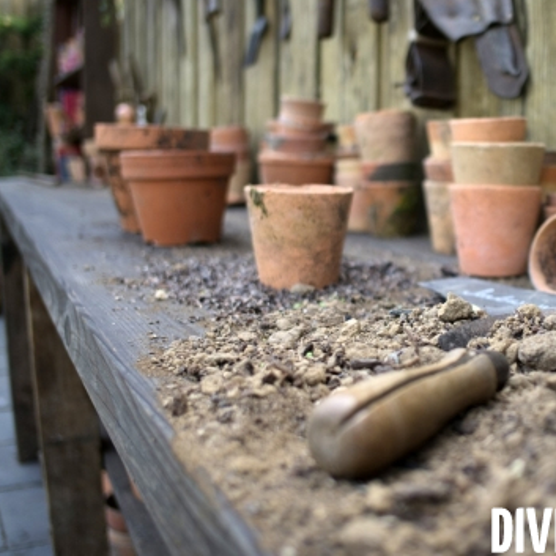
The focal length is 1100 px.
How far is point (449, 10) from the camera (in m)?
1.255
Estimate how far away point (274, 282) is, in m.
0.987
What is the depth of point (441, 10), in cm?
126.0
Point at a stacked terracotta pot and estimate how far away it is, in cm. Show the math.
Position in the image: (493, 194)
Edge pixels: (493, 118), (495, 276)
Size in the image = sqrt((495 - 493)**2 + (276 - 118)**2) = 158 px
Physical size ~ 15.1 cm
Distance from the camera = focal length * physical size / size in the image = 1100 * 15.1 / 158 = 105.1 cm
